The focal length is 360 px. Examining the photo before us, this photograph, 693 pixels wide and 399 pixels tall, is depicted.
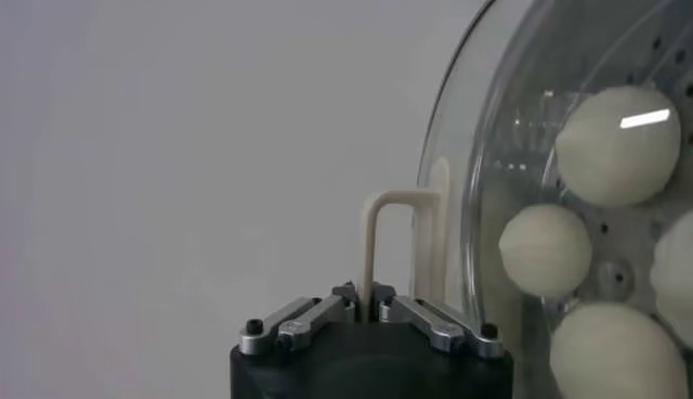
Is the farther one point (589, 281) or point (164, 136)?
point (164, 136)

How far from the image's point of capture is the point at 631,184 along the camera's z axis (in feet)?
0.708

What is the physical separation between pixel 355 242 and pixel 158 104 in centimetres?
38.0

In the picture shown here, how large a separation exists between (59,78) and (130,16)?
15.0 centimetres

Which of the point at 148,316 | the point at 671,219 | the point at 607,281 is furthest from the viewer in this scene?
the point at 148,316

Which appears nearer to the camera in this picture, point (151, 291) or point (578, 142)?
point (578, 142)

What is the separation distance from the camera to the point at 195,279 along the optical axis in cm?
55.4

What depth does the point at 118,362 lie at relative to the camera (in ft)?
1.816

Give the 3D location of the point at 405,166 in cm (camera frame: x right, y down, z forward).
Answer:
(8.9, -5.3, 55.3)

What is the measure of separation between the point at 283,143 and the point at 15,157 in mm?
429

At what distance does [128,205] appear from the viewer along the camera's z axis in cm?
55.9

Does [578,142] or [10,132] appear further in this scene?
[10,132]

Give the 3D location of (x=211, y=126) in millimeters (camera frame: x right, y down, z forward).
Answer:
(-215, -117, 559)

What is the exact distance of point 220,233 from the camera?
0.555m

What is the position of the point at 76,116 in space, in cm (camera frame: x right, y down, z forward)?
(-43.4, -13.4, 56.2)

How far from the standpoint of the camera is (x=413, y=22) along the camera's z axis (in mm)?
541

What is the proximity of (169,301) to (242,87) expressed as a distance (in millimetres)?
355

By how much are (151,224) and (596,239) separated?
57.7 cm

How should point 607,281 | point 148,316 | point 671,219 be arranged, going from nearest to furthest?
point 671,219, point 607,281, point 148,316

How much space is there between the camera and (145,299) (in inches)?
21.87

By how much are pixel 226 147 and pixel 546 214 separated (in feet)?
1.488

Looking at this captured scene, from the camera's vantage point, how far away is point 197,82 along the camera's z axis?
0.561 m

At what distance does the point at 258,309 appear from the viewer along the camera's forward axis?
55.2 centimetres
